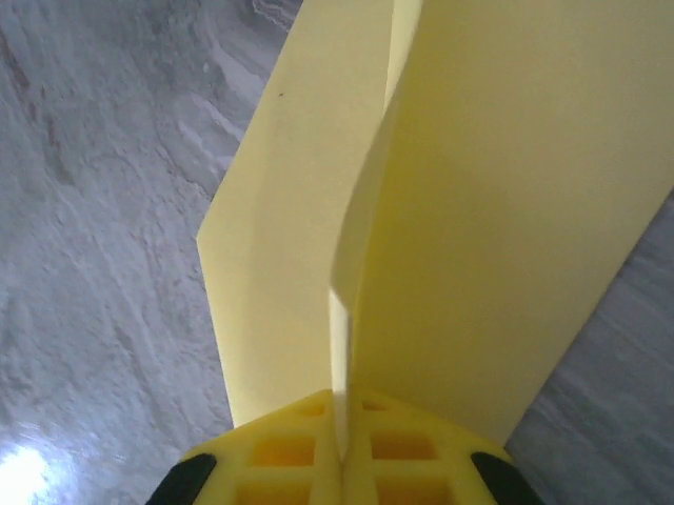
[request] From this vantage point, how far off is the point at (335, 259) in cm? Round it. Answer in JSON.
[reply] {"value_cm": 11}
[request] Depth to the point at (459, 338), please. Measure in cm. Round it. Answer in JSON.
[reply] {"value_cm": 9}
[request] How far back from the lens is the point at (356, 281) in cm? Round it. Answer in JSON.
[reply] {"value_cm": 10}
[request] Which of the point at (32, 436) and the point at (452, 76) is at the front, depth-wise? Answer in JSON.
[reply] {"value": "point at (452, 76)"}
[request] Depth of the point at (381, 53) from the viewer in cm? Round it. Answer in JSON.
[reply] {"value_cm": 10}
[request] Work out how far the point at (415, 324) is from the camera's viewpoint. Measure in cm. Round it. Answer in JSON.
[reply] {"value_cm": 10}
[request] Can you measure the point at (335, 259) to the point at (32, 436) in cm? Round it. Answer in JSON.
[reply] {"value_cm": 15}
